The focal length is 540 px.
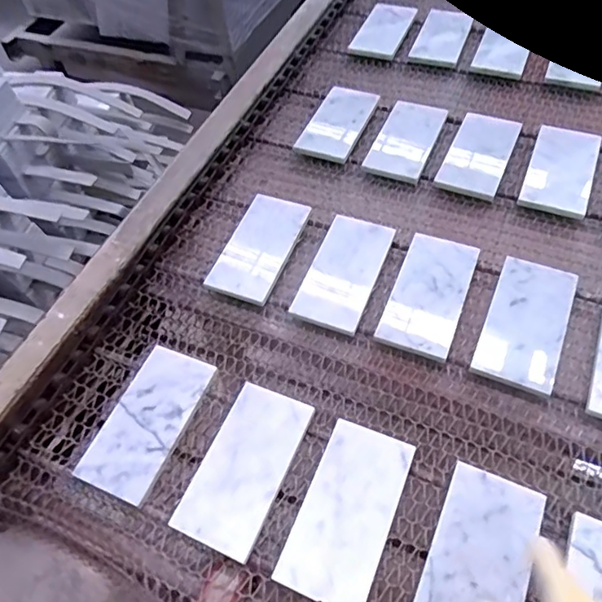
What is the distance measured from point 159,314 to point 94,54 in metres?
2.323

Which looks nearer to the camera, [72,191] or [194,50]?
[72,191]

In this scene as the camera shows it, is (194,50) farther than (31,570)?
Yes

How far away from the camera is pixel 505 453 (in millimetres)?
515

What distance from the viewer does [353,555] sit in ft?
1.485

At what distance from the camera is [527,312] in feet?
1.913

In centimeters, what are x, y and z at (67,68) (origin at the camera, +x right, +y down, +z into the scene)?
(-105.4, -104.5, 240.1)

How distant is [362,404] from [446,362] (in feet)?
0.337

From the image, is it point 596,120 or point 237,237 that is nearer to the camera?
point 237,237

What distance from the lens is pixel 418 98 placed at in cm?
87.5

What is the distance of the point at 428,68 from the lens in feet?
3.004

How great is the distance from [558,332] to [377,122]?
0.427 m

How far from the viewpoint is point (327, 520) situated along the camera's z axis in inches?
18.42

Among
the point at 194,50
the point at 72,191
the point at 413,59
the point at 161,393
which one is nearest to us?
the point at 161,393

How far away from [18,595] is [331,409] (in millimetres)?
998

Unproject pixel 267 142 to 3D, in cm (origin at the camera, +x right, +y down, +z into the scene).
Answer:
(-5.1, -24.0, 81.8)

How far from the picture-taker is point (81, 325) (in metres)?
0.613

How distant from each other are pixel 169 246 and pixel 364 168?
291mm

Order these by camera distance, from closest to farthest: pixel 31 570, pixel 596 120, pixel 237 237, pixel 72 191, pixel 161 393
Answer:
pixel 161 393
pixel 237 237
pixel 596 120
pixel 31 570
pixel 72 191

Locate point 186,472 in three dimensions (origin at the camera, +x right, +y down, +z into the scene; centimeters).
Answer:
(-10.9, 16.3, 50.9)

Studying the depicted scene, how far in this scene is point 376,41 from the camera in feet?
3.175

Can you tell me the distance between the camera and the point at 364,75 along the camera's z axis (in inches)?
36.53

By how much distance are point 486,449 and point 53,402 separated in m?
0.439
